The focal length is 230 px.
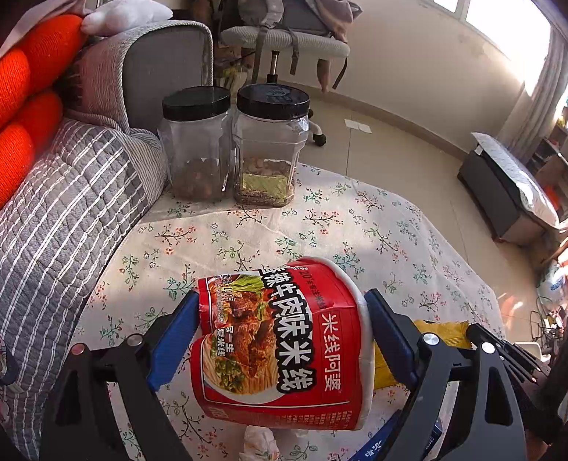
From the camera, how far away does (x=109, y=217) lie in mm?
224

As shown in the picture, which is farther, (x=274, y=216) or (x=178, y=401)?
(x=274, y=216)

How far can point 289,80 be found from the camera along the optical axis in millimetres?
1408

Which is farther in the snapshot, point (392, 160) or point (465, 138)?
point (465, 138)

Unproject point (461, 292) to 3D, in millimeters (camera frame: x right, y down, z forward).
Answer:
(299, 104, 284)

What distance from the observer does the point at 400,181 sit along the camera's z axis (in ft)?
3.04

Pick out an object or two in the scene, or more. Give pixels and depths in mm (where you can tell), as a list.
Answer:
- floral tablecloth (361, 218): 351 mm
- red instant noodle cup (280, 343): 89 mm
- tissue (258, 446)
- yellow wrapper (442, 332)

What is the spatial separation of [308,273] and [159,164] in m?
0.28

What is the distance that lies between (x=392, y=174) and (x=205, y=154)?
0.93m

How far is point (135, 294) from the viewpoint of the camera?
0.727 ft

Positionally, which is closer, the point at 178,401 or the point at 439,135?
the point at 178,401

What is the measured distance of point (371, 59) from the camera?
1.12m

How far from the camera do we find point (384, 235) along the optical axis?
33.4 cm

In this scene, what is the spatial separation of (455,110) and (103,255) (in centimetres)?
198.1

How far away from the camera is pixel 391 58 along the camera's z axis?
3.488 feet

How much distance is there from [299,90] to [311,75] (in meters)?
1.44

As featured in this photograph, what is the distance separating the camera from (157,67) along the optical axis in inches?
8.63

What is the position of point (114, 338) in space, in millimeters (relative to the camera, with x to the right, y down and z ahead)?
(-192, 121, 182)
